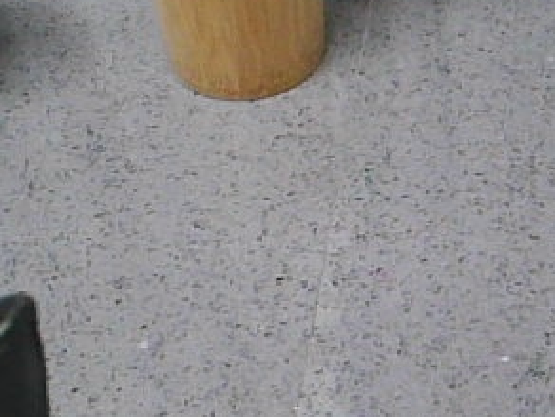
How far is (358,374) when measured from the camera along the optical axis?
13.47 inches

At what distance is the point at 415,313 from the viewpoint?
1.169ft

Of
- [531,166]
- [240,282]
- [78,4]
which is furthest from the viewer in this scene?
[78,4]

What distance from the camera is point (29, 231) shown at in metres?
0.397

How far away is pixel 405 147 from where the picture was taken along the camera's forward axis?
1.346 feet

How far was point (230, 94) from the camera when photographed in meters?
0.433

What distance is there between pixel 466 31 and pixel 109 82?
178 millimetres

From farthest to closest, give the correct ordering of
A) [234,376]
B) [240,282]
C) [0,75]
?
[0,75] → [240,282] → [234,376]

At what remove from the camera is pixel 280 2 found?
396mm

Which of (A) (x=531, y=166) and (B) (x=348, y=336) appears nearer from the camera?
(B) (x=348, y=336)

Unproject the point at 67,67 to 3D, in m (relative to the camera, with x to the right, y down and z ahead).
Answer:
(-0.102, -0.069, 0.461)

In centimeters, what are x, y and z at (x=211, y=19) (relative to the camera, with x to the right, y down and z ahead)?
(-2.8, -8.1, 39.9)

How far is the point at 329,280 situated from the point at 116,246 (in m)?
0.088

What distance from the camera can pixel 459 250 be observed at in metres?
0.373

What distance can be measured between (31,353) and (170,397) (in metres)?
0.239

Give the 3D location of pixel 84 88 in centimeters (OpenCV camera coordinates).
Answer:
(-9.2, -5.7, 45.0)

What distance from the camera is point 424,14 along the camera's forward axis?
470 millimetres

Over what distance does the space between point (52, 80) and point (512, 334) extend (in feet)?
0.812

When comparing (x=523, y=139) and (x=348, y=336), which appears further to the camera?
(x=523, y=139)

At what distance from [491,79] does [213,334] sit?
181 millimetres

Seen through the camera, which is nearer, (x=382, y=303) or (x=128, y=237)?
(x=382, y=303)

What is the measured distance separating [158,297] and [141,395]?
4.0cm

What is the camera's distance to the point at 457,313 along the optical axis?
1.164 feet
